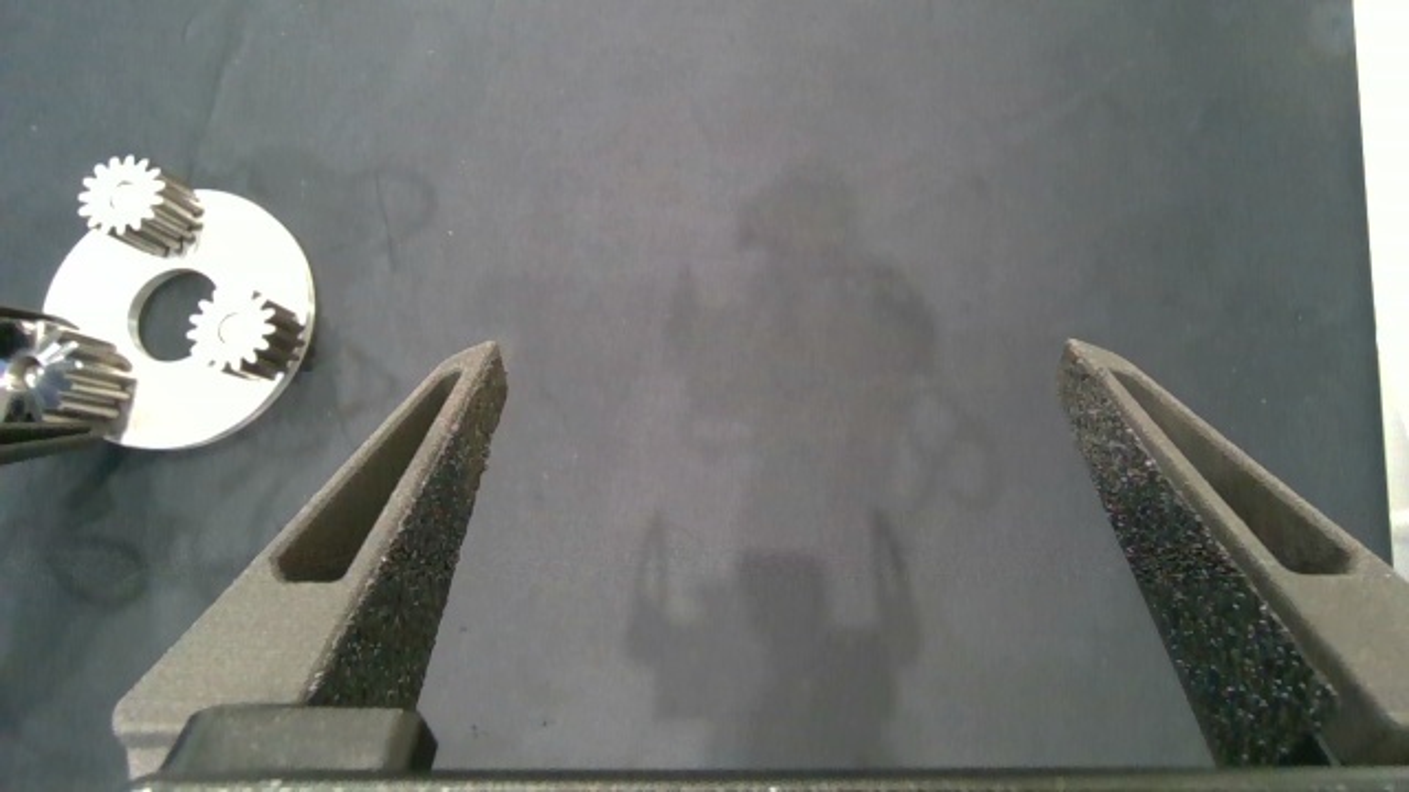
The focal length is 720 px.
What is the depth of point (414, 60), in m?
0.40
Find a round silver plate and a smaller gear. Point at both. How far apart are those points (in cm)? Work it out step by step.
Round silver plate: pixel (192, 403), depth: about 35.3 cm
Smaller gear: pixel (247, 331), depth: about 33.5 cm
Gap in the image plane: about 5.2 cm
Depth gap = 35.3 - 33.5 = 1.8 cm
Straight-line distance = sqrt(gap in the image plane^2 + depth gap^2) = sqrt(5.2^2 + 1.8^2) = 5.5 cm
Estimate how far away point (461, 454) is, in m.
0.10
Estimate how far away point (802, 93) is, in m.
0.39
